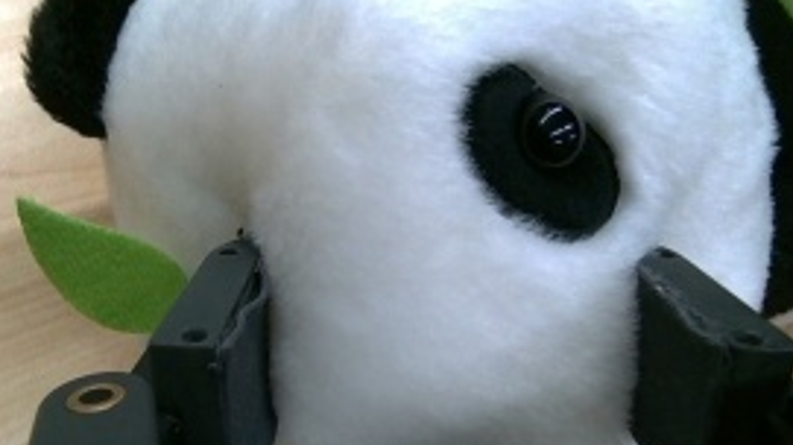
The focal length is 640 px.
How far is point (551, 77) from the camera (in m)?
0.095
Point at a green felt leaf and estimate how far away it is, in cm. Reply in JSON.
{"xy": [118, 279], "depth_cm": 13.4}
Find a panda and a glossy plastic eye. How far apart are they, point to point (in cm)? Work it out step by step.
Panda: pixel (475, 106), depth ≈ 9.2 cm
Glossy plastic eye: pixel (554, 130), depth ≈ 9.5 cm
Gap in the image plane ≈ 1.3 cm
Depth gap = 9.5 - 9.2 = 0.3 cm
Distance = √(gap in the image plane² + depth gap²) = √(1.3² + 0.3²) = 1.3 cm
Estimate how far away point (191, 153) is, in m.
0.118
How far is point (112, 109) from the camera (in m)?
0.127
